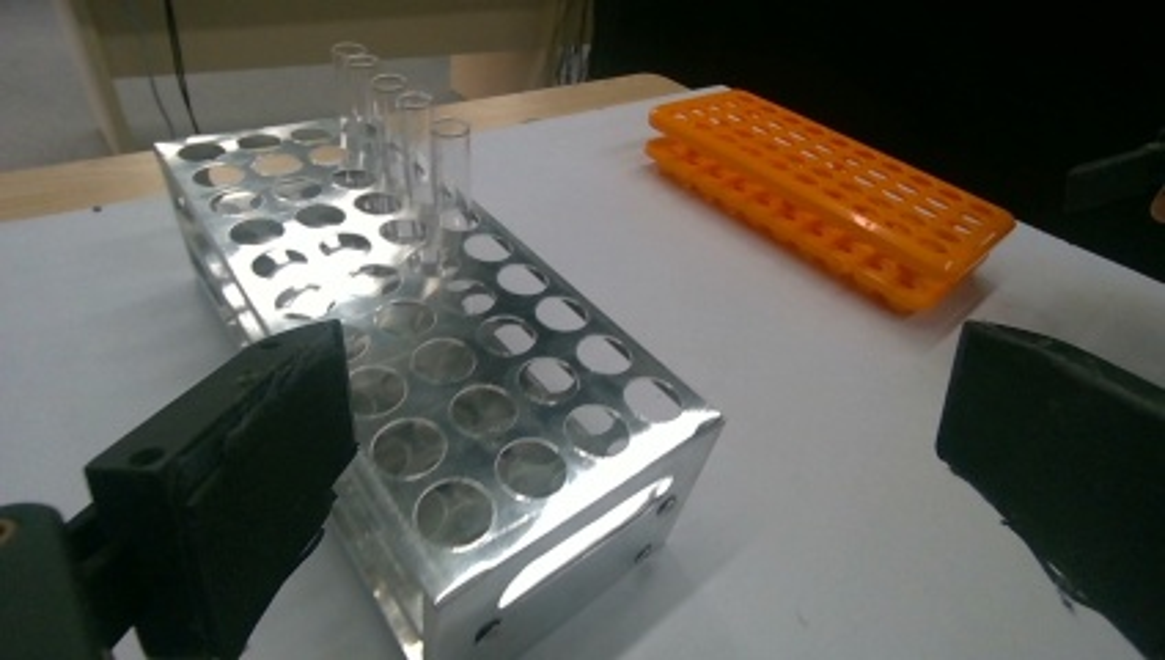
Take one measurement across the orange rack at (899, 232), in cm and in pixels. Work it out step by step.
Real size ≈ 23.8 cm
Opposite edges: (650, 121), (972, 270)
Size in the image = sqrt((972 - 650)^2 + (270 - 121)^2) = 355 px
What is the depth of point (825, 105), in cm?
121.5
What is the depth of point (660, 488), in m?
0.189
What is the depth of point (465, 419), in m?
0.167
